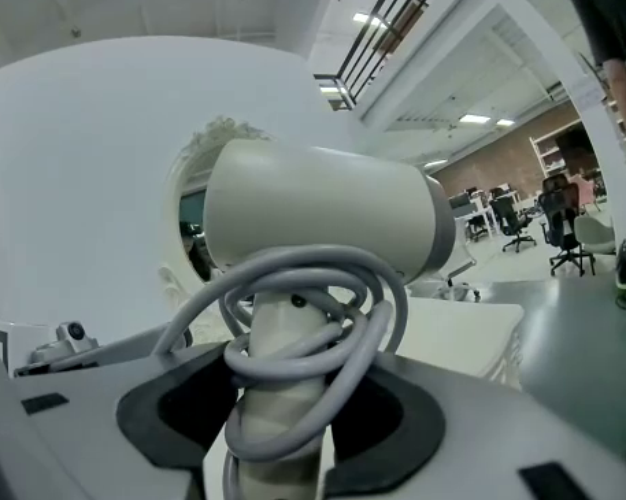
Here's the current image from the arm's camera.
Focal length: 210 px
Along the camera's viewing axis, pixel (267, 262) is 84 mm out.
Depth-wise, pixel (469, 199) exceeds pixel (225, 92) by 3438 mm.
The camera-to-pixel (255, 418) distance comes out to 81 mm.
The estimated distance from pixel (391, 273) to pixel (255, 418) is 96 mm.
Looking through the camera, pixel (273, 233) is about 91 mm away.
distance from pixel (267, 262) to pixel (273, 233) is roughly 14 mm
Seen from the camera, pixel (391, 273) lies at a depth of 101 mm.
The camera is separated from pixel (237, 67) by 677 mm.
